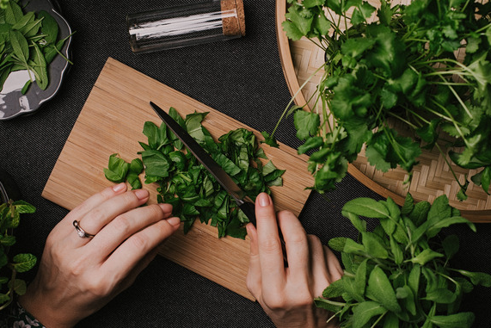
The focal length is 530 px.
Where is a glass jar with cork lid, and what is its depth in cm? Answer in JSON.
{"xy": [187, 25], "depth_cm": 53.7}
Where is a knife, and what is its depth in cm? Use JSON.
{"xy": [209, 164], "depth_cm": 49.1}
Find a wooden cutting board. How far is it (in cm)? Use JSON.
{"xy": [125, 133], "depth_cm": 53.1}
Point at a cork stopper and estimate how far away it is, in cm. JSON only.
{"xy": [233, 16], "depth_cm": 52.5}
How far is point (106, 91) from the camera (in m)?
0.531
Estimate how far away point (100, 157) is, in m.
0.531
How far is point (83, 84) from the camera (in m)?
0.551
